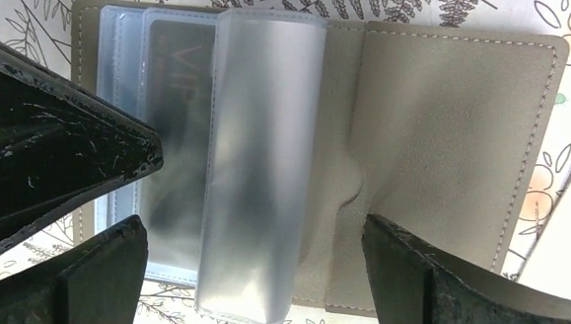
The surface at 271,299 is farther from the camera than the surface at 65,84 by 26 mm.
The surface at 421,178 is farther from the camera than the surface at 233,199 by 25 mm.
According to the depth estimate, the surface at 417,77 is 145 mm from the camera.
